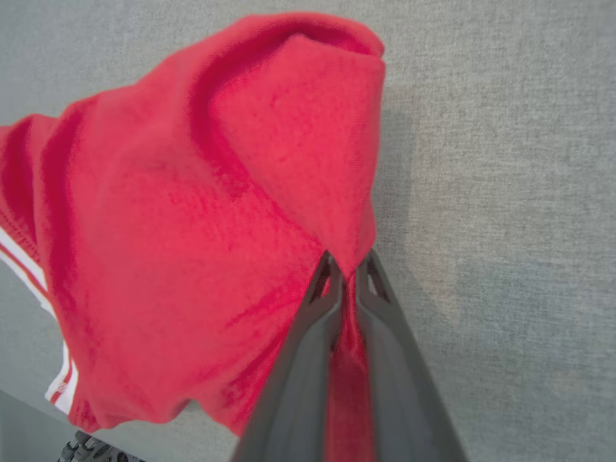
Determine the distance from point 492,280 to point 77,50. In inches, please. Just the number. 12.4
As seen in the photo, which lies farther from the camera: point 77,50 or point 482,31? point 77,50
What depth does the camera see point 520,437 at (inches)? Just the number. 4.5
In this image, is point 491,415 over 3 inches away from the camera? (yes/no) Yes.
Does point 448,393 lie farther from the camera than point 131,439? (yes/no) No.
